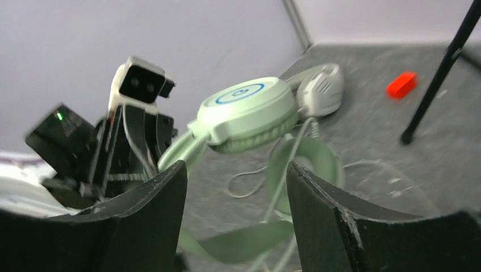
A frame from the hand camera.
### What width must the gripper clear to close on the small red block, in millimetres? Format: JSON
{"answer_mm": 35}

